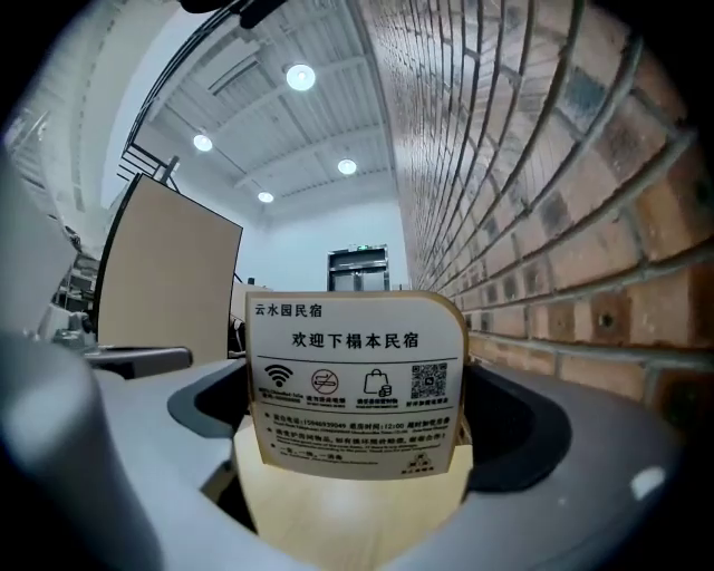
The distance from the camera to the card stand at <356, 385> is 0.08 metres.
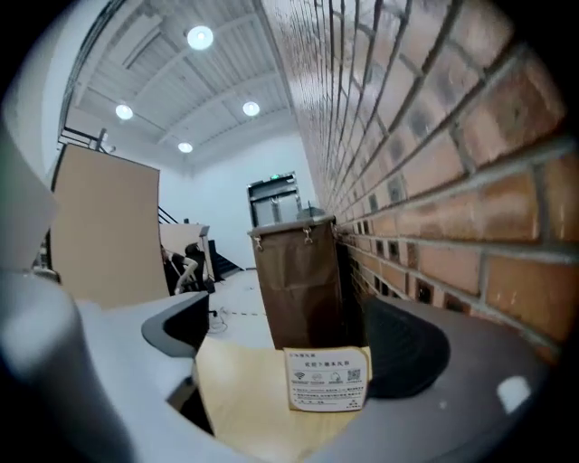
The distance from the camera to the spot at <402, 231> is 0.22 metres.
